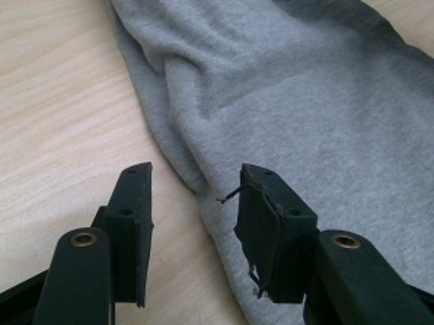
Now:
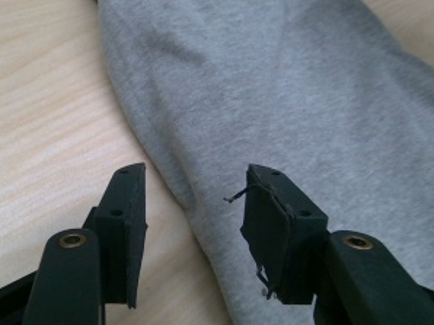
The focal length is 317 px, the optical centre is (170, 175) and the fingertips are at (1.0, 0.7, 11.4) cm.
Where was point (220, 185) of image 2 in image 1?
[224, 171]
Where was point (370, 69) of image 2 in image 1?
[370, 63]
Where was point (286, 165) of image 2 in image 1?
[292, 151]
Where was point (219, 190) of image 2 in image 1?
[223, 175]
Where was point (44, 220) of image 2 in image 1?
[63, 195]
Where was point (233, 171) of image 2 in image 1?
[234, 158]
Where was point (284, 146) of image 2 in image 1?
[293, 133]
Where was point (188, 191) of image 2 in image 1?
[200, 178]
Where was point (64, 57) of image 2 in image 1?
[81, 47]
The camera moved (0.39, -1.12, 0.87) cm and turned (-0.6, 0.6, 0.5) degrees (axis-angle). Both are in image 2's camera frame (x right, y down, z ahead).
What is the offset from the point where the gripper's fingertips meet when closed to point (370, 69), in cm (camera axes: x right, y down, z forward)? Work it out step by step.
Match in image 1: (370, 63)
Lens distortion: small
Without the rotation = (370, 63) rotated by (0.6, -0.6, -0.5) degrees = (365, 58)
Shift in y = 58 − 69 = -11 px
Pixels from centre = 58 − 175 = -117 px
Depth = (focal length × move down − pixels from centre × move ahead) ÷ shift = (317 × (-1.12) − (-117) × 0.87) ÷ (-11) = (-355.04 − (-101.79)) ÷ (-11) = -253.25 ÷ (-11) = 23.0 cm
Right of the camera ≈ 14.7 cm
Down from the camera ≈ -7.8 cm
From the fingertips = (right, down, depth) − fingertips = (14.7, -7.8, 23.0) − (1.0, 0.7, 11.4) = (13.7, -8.5, 11.6) cm
Is that point where the fingertips would close? no
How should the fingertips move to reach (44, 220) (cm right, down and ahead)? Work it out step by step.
Match in image 1: (63, 195)
Lens distortion: small
Without the rotation = (63, 195) rotated by (0.6, -0.6, -0.5) degrees = (60, 193)
Shift in y = 193 − 220 = -27 px
Pixels from centre = 193 − 175 = 18 px
Depth = (focal length × move down − pixels from centre × move ahead) ÷ shift = (317 × (-1.12) − 18 × 0.87) ÷ (-27) = (-355.04 − 15.66) ÷ (-27) = -370.7 ÷ (-27) = 13.7 cm
Right of the camera = (x − centre x) × depth ÷ focal length = (44 − 170) × 13.7 ÷ 317 = -5.4 cm
Down from the camera = (y − centre y) × depth ÷ focal length = (220 − 175) × 13.7 ÷ 317 = 1.9 cm
From the fingertips = (right, down, depth) − fingertips = (-5.4, 1.9, 13.7) − (1.0, 0.7, 11.4) = (-6.4, 1.2, 2.3) cm
Is that point where the fingertips would close? no
